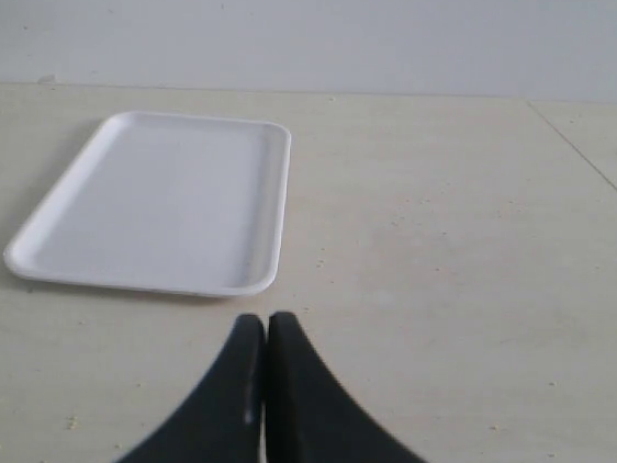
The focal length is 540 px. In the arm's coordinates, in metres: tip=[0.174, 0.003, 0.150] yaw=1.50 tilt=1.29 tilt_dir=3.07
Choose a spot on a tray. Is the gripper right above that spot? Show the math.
Tray: at (168, 203)
Where the gripper would land: below the image
Offset right in the image ≈ -0.079 m
Offset up in the image ≈ 0.300 m
Image right, in the arm's axes = (cos(yaw), sin(yaw)) = (cos(1.50), sin(1.50)) = (0.071, 0.997)
Image up, in the arm's axes = (-sin(yaw), cos(yaw)) = (-0.997, 0.071)
Move = offset right * image right + offset up * image up = -0.079 * (0.071, 0.997) + 0.300 * (-0.997, 0.071) = (-0.305, -0.057) m
Target = tip + move = (0.174, 0.003) + (-0.305, -0.057) = (-0.131, -0.054) m
Length of the move = sqrt((-0.305)^2 + (-0.057)^2) = 0.310 m
Lined up (within 0.02 m)? 0.310 >= 0.02, so no
